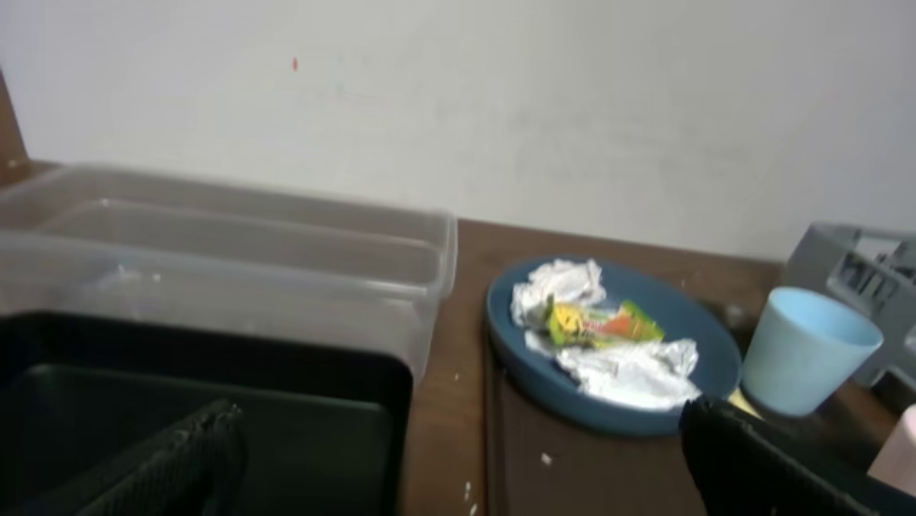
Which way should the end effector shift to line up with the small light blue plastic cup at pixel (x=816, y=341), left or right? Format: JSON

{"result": "right"}

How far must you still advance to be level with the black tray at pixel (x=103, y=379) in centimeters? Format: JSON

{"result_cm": 17.5}

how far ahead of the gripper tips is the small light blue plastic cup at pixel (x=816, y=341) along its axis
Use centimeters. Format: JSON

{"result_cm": 20.6}

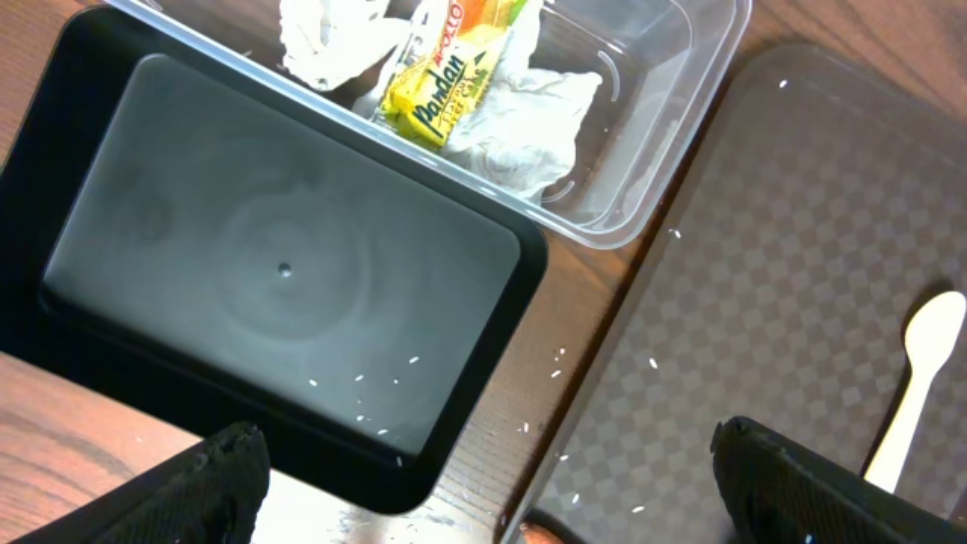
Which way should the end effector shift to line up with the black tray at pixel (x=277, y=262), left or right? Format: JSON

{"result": "left"}

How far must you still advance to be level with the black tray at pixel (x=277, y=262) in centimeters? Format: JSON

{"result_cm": 19.8}

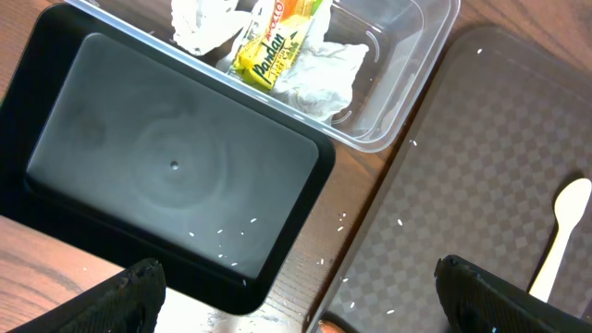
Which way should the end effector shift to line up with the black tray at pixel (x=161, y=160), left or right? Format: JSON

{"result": "left"}

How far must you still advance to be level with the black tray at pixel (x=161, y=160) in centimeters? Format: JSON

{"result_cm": 19.8}

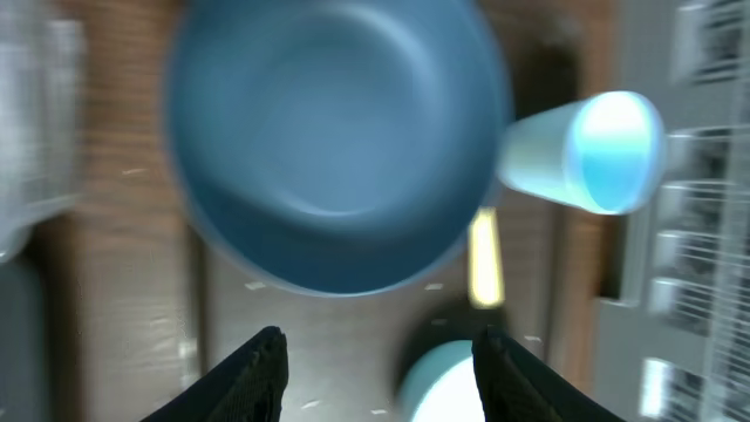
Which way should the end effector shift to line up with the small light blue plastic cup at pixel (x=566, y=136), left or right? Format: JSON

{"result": "right"}

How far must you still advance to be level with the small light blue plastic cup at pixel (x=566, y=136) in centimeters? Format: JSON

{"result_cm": 15.3}

